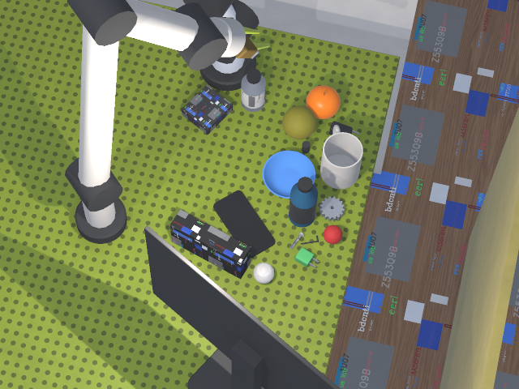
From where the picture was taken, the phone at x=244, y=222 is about 10.0 feet away.
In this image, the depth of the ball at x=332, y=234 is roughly 9.8 feet.
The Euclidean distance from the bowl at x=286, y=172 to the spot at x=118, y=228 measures 1.2 feet.
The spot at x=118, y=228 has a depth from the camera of 9.8 feet.
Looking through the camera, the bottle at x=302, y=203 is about 9.7 feet away.
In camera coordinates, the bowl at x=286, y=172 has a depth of 10.2 feet.
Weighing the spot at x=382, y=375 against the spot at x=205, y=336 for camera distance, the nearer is the spot at x=205, y=336.
